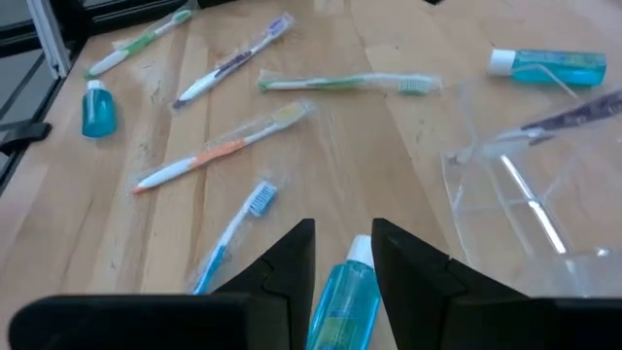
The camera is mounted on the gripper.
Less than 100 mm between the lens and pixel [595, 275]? No
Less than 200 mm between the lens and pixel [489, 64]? No
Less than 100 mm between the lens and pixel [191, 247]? No
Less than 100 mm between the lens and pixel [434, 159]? No
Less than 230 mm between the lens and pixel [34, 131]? No
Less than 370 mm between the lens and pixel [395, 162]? Yes
